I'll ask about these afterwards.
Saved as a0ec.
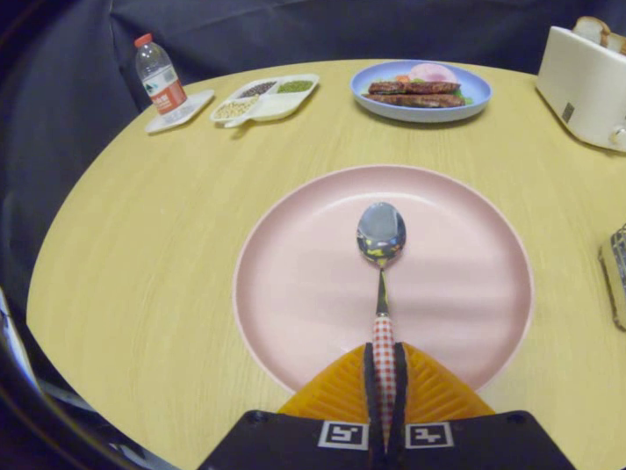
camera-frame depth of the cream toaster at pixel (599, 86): 14.8 cm
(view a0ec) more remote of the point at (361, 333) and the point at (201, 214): the point at (201, 214)
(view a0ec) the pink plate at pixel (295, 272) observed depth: 20.6 cm
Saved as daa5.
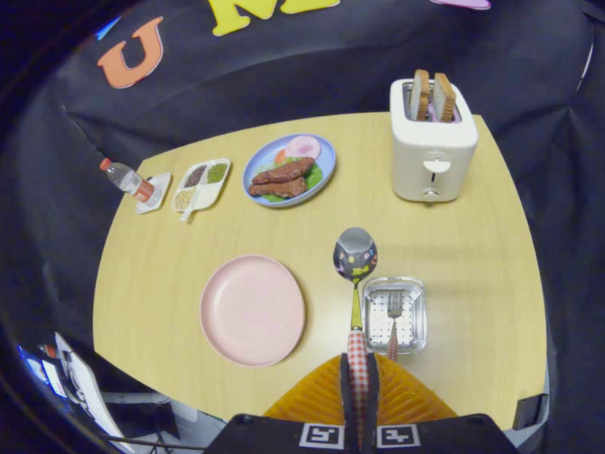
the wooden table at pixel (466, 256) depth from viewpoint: 35.2 cm
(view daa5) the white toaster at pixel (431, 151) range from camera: 29.5 cm
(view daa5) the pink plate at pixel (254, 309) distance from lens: 41.6 cm
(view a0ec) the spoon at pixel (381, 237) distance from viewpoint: 18.7 cm
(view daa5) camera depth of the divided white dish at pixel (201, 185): 58.9 cm
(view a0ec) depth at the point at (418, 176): 21.5 cm
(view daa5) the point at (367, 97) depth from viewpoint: 62.5 cm
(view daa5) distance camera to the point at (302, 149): 54.7 cm
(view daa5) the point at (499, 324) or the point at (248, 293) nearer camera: the point at (499, 324)
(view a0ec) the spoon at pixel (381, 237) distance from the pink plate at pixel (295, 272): 6.9 cm
